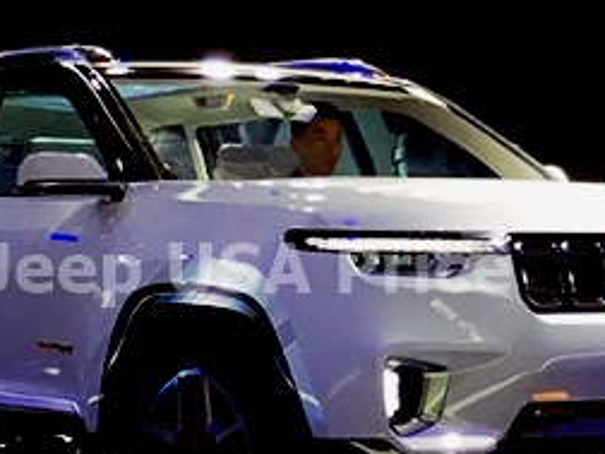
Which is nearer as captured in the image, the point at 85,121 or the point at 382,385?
the point at 382,385

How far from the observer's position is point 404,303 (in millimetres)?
5886

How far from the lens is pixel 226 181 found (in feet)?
21.9

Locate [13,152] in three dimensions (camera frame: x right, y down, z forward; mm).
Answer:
(-1158, -298, 8166)

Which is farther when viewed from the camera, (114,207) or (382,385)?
(114,207)

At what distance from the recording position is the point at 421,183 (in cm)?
647

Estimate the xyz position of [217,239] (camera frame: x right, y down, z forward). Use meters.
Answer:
(-0.27, 0.04, 6.38)

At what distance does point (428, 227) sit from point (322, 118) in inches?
87.1

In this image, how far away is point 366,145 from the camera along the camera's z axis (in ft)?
27.7

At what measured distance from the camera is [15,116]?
809 centimetres

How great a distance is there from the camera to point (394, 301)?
19.3ft

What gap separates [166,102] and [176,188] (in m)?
1.12

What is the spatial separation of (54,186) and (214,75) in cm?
110

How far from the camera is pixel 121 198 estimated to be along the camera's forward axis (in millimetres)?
6884

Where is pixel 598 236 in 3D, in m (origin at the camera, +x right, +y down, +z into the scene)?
(0.91, 0.03, 6.28)

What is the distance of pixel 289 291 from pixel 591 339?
907mm

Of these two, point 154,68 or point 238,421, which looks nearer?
point 238,421

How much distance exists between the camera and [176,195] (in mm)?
6670

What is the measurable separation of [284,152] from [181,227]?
778mm

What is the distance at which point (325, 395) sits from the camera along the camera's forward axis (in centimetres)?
594

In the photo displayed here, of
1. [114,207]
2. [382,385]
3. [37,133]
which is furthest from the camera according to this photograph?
[37,133]

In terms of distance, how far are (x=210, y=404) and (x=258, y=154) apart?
1078mm

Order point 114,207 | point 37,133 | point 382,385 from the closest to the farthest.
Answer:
point 382,385 < point 114,207 < point 37,133
